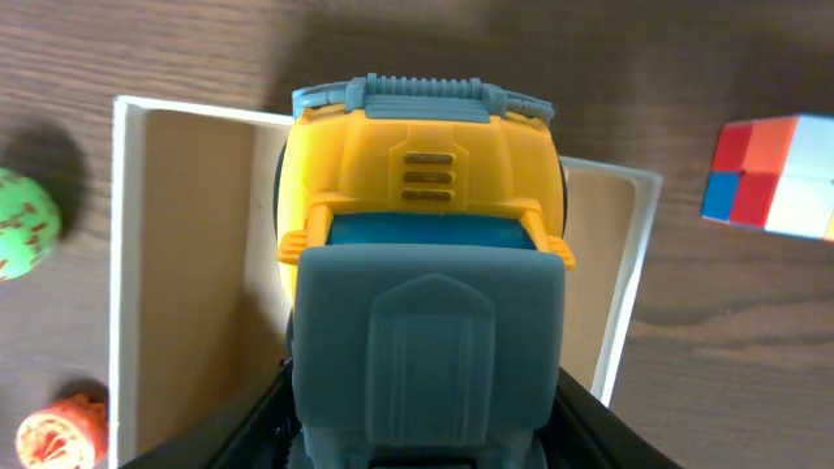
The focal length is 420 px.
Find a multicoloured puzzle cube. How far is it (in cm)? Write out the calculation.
Pixel: (772, 176)
Endpoints: (767, 229), (779, 118)
Apparent size = √((779 − 767)² + (229 − 118)²) = 112 px
Physical size ≈ 4.8 cm
Distance from the camera = focal length × physical size / apparent size = 420 × 4.8 / 112 = 18.0 cm
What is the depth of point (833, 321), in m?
0.23
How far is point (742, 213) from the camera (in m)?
0.20
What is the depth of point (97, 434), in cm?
27.5
